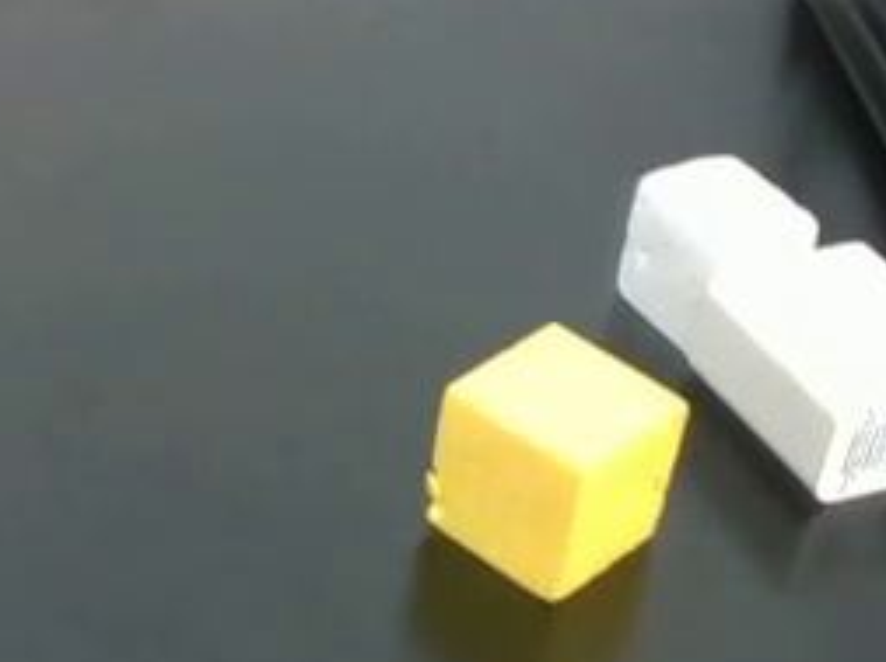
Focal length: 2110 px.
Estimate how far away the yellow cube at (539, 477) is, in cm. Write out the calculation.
Physical span ≈ 5.1 cm
Edges: (487, 565), (613, 355)
Span in the image = √((613 - 487)² + (565 - 355)²) = 245 px
Depth = focal length × physical span / span in the image = 2110 × 5.1 / 245 = 43.9 cm
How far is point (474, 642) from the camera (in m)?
0.42
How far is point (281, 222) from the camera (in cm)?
53.9
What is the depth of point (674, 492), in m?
0.47
